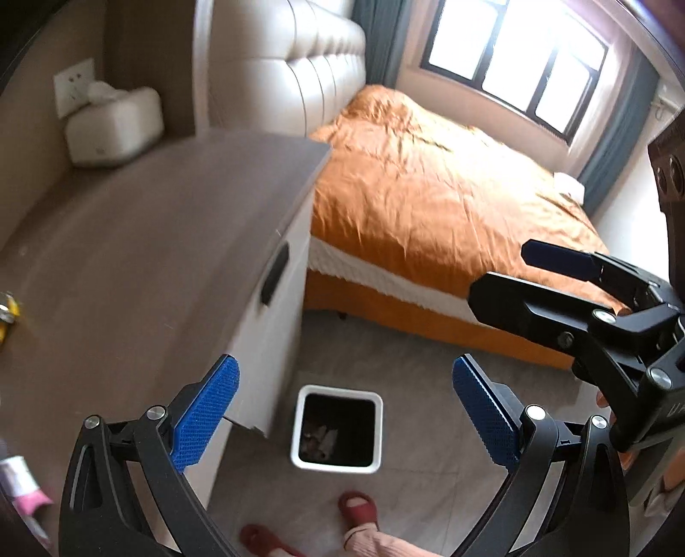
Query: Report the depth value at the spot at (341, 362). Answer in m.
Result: 0.951 m
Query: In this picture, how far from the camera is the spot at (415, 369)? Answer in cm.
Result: 97.9 cm
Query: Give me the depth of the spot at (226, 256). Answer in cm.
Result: 17.4 cm
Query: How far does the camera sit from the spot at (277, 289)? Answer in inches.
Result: 12.3 in
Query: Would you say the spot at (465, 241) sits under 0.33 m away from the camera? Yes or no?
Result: no
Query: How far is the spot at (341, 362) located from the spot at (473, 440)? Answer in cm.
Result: 63.4 cm
